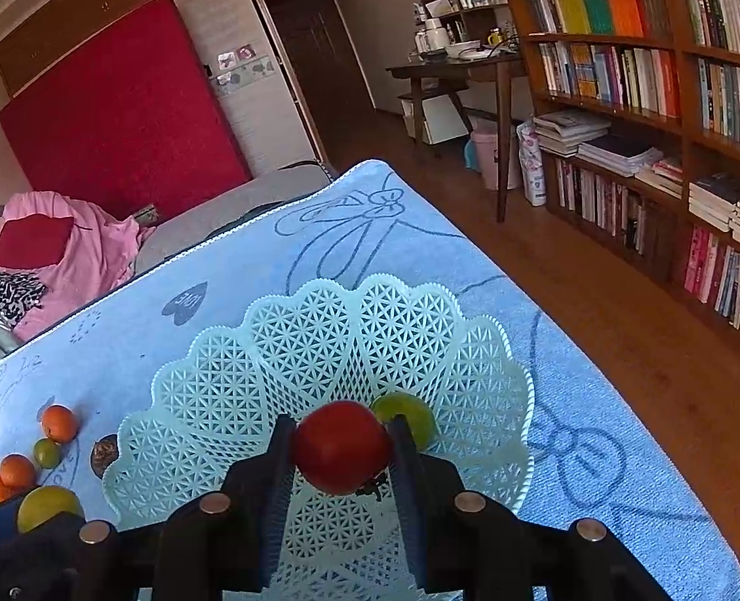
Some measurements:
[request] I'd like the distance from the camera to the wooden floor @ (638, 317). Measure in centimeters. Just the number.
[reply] 111.1
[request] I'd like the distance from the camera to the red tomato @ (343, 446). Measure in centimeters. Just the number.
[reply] 10.7
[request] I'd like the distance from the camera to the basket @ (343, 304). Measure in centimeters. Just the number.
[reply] 25.6
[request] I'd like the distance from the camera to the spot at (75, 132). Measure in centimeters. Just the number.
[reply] 237.4
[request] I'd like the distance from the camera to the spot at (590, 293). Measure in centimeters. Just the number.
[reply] 127.0
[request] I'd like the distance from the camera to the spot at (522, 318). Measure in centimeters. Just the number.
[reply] 26.4
